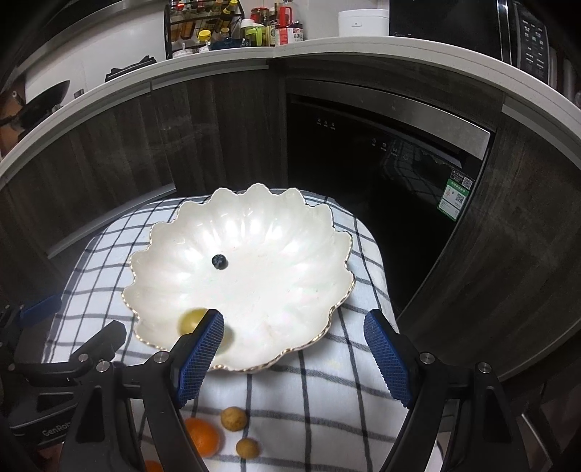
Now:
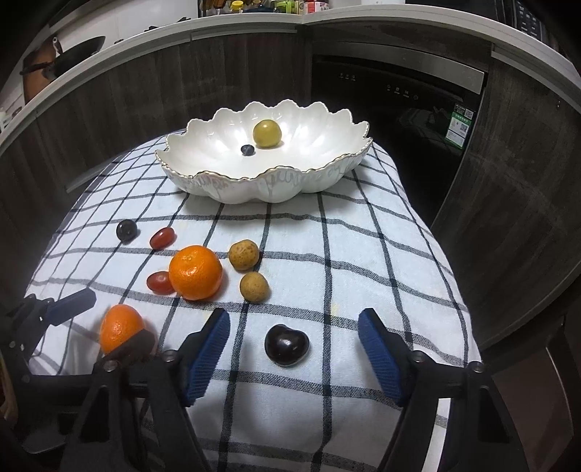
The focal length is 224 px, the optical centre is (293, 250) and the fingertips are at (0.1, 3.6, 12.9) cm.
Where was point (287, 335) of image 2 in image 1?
out of view
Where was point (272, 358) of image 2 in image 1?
out of view
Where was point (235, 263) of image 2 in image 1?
[227, 427]
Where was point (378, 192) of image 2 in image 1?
[360, 321]
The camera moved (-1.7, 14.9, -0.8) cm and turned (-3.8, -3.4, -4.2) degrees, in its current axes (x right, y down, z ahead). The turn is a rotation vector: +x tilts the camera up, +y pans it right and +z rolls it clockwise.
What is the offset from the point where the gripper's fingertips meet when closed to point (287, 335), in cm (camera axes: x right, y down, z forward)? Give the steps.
Same point in image 1: out of view, so can't triangulate
Depth by eye ≈ 13.4 cm
Right of the camera ≈ -0.4 cm
Down from the camera ≈ 5.3 cm
Offset = (right, down, depth) - fingertips = (-0.4, 5.3, 13.4) - (0.1, 3.6, 12.9) = (-0.5, 1.7, 0.5) cm
Between the fingers? maybe
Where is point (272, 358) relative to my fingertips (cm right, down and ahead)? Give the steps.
Same point in image 1: out of view, so can't triangulate
Depth by eye ≈ 13.3 cm
Right of the camera ≈ -1.4 cm
Down from the camera ≈ 7.1 cm
Offset = (right, down, depth) - fingertips = (-1.4, 7.1, 13.3) - (0.1, 3.6, 12.9) = (-1.5, 3.5, 0.4) cm
Between the fingers? no
